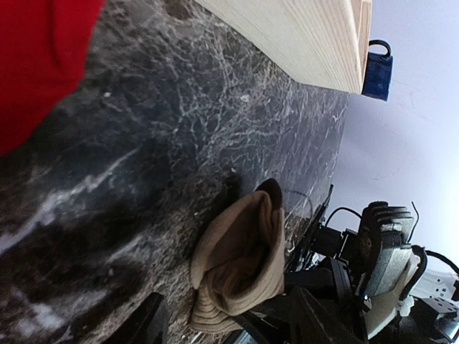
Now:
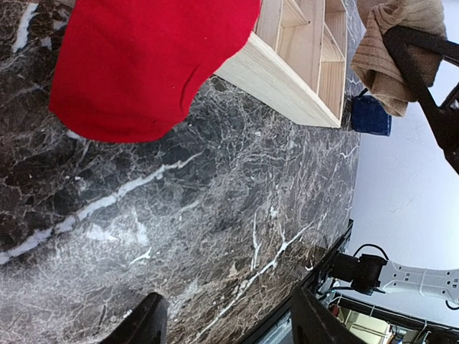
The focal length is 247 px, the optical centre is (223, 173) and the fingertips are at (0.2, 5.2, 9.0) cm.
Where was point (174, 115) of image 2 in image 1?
[40, 81]
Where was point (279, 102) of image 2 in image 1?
[285, 47]
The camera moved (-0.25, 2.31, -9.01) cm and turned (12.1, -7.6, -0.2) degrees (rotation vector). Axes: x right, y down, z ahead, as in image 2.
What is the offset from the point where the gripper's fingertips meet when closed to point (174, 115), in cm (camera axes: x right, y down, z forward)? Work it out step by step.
In image 1: (40, 81)
Lens distortion: too large to triangulate
Depth: about 13.0 cm
Right of the camera: about -2.7 cm
Down from the camera: about -3.2 cm
From the fingertips = (right, down, depth) - fingertips = (-2.7, -3.2, 13.0) - (0.2, 5.2, 9.0) = (-2.9, -8.4, 4.0) cm
Would closing now pinch that exact spot? no
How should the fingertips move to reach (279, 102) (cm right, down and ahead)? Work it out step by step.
In image 1: (285, 47)
Lens distortion: noticeable, but triangulation still works here
Corrected for the turn = (285, 47) rotated by (-12.1, 7.6, 0.2) degrees = (315, 104)
Parallax in x = 315 - 279 = 36 px
Pixels from centre = 315 - 223 = 92 px
Depth = (focal length * move right - pixels from centre * move ahead) / parallax = (247 * (-0.25) - 92 * (-9.01)) / 36 = (-61.75 - (-828.92)) / 36 = 767.17 / 36 = 21.3 cm
Right of the camera: about 5.1 cm
Down from the camera: about -6.4 cm
From the fingertips = (right, down, depth) - fingertips = (5.1, -6.4, 21.3) - (0.2, 5.2, 9.0) = (4.9, -11.6, 12.3) cm
Would closing now pinch that exact spot? no
